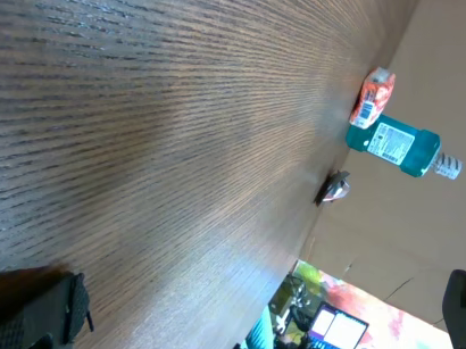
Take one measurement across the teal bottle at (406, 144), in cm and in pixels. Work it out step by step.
Actual span ≈ 5.9 cm
Endpoints: (397, 165), (414, 129)
Span in the image = √((414 - 397)² + (165 - 129)²) = 40 px
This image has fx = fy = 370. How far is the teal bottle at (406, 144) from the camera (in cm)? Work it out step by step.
Distance from the camera = focal length × actual span / span in the image = 370 × 5.9 / 40 = 54.6 cm
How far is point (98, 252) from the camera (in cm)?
10.5
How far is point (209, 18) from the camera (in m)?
0.10
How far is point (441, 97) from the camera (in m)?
0.70
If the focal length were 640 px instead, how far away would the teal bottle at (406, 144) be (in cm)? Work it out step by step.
Distance from the camera = focal length × actual span / span in the image = 640 × 5.9 / 40 = 94.4 cm
